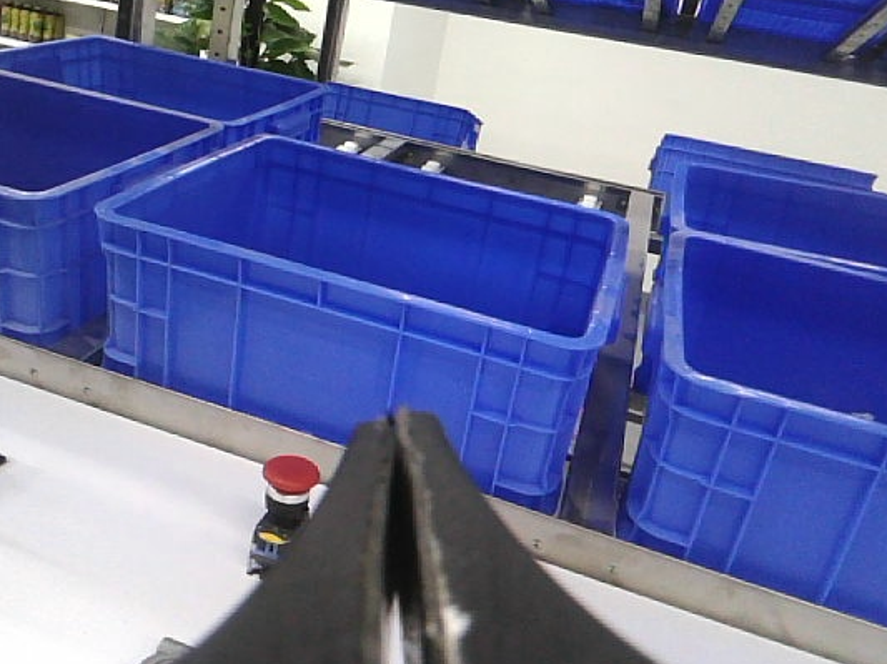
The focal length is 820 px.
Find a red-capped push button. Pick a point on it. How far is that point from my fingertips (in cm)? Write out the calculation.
Where the fingertips would meet: pixel (402, 480), depth ≈ 11.7 cm
Red-capped push button: pixel (288, 473), depth ≈ 54.4 cm
Forward = object depth - fingertip depth = 54.4 - 11.7 = 42.7 cm
Right of the fingertips ≈ -6.4 cm
Down from the fingertips ≈ 11.2 cm
Straight-line distance = √(forward² + right² + down²) = √(42.7² + (-6.4)² + 11.2²) = 44.6 cm
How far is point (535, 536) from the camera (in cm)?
63.2
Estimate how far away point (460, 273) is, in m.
0.924
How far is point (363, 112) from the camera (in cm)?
218.7
